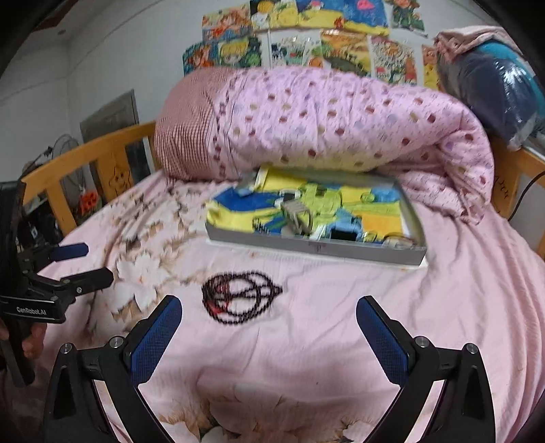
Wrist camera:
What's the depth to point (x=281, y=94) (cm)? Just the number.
40.4
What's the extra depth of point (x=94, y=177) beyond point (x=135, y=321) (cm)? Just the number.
131.1
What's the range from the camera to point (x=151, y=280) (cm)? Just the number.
26.5
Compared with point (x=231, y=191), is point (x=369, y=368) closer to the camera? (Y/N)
Y
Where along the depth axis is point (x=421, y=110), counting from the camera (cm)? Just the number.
25.5
